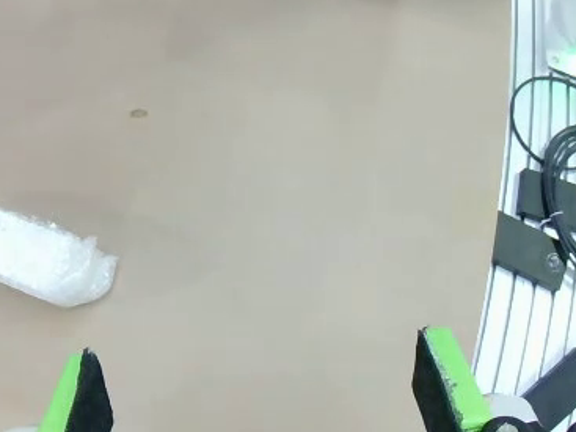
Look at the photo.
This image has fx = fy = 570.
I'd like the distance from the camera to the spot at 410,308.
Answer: Roughly 19.5 in.
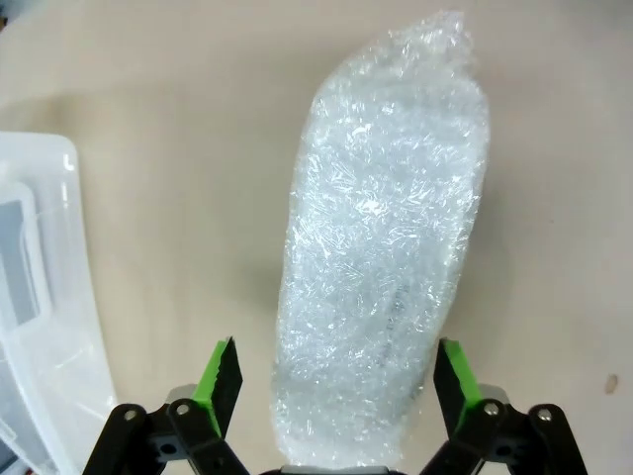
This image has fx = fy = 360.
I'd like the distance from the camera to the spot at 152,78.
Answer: Roughly 7.3 in.
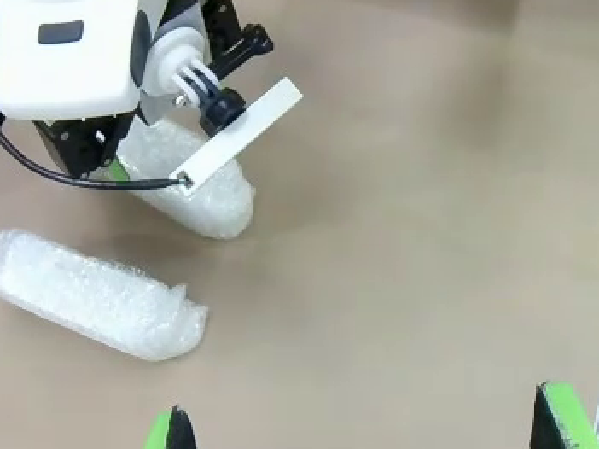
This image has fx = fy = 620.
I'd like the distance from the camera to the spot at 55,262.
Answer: Roughly 17.2 in.
